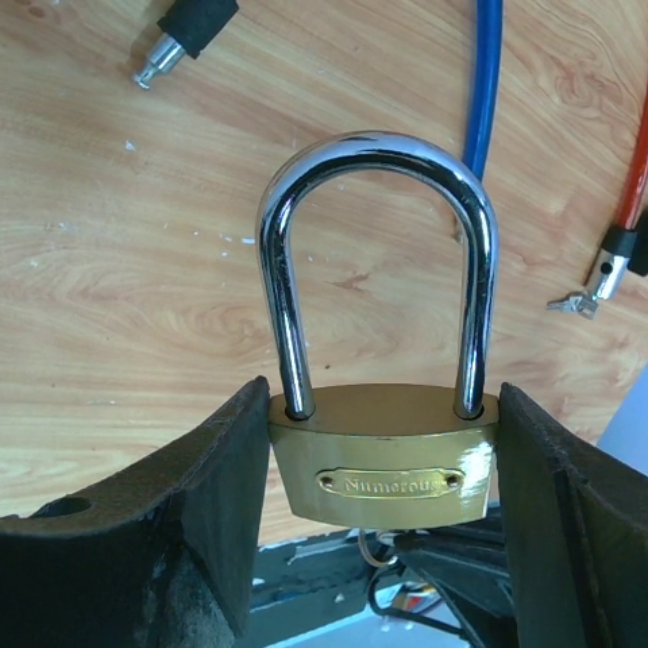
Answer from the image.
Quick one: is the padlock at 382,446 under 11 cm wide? yes
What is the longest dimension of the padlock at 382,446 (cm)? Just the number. 9.0
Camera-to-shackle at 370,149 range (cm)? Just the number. 11.2
